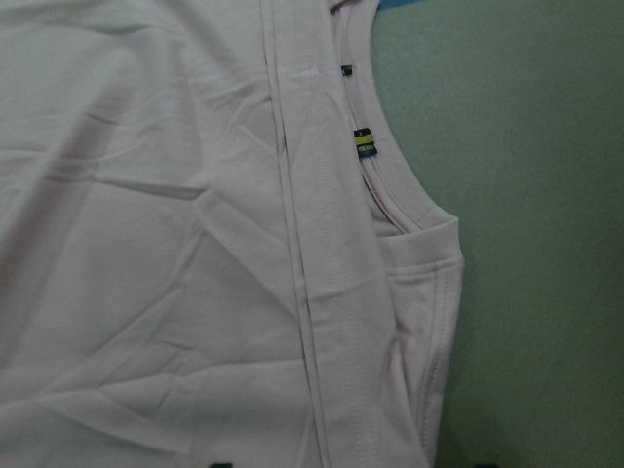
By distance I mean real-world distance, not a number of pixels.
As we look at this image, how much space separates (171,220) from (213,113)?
0.068m

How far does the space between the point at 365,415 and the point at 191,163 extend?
0.517 feet

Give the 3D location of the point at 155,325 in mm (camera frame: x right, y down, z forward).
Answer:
(-77, 45, 220)

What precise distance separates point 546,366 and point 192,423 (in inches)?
6.26

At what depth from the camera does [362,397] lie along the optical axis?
200 mm

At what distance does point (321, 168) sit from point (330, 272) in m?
0.058

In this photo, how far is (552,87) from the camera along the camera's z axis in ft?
0.803

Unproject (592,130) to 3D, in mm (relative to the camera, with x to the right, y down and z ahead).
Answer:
(145, -53, 234)

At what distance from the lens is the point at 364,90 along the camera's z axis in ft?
0.841

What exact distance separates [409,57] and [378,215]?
0.101 meters

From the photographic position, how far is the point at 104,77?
0.277 meters

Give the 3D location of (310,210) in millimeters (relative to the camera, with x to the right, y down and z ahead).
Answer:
(-1, -12, 233)

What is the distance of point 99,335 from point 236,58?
0.571 ft

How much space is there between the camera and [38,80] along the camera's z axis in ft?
0.928

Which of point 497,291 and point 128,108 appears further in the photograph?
point 128,108

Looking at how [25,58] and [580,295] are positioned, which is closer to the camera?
[580,295]

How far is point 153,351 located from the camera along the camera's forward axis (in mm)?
216

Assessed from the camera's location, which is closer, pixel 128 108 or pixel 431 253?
pixel 431 253

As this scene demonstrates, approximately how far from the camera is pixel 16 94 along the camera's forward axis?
0.281m

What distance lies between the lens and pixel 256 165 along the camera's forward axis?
245 mm

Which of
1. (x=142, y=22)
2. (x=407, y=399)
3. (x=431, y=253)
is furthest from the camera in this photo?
(x=142, y=22)

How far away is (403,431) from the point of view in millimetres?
194

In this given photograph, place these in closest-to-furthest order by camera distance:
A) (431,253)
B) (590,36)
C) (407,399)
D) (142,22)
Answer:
(407,399) < (431,253) < (590,36) < (142,22)
